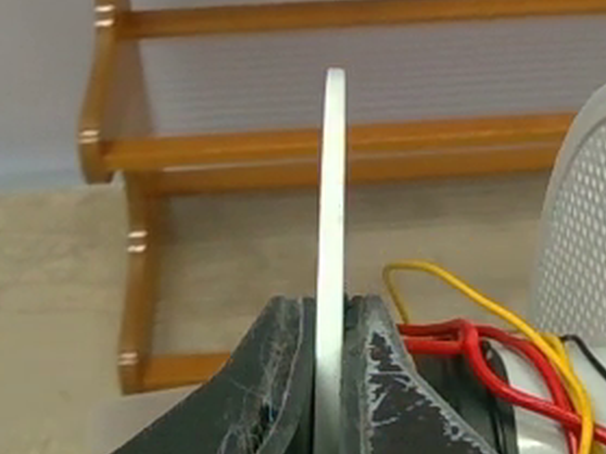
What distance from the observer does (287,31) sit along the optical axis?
1.928 ft

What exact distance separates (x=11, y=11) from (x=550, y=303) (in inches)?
20.41

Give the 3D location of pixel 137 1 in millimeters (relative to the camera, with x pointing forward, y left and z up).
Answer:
(625, 109, 151)

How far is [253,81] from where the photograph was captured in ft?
2.103

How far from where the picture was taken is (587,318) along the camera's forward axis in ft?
0.687

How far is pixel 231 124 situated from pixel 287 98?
0.045m

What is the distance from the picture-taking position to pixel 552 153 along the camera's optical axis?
67.3cm

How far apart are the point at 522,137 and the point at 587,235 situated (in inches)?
11.39

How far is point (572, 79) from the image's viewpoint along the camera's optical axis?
653 mm

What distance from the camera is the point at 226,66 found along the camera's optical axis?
0.629 metres

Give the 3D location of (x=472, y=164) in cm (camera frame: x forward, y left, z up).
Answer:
(68.3, -12.6, 4.7)

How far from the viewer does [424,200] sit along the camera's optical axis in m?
0.679

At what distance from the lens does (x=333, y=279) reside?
0.417ft

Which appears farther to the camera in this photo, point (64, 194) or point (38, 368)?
point (64, 194)

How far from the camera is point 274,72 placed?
63.5 centimetres

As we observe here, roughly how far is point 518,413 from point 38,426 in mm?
445

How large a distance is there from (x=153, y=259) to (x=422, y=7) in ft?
0.778

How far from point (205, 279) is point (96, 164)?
0.557 feet

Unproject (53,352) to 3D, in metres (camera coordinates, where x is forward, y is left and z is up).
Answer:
(0.608, 0.155, -0.078)
